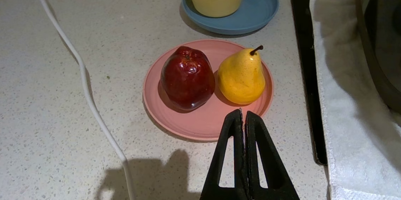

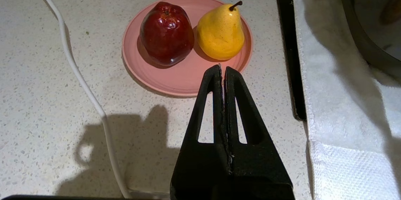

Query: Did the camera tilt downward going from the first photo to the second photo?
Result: yes
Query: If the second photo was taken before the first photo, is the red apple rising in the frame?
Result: no
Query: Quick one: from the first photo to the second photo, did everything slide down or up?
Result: up
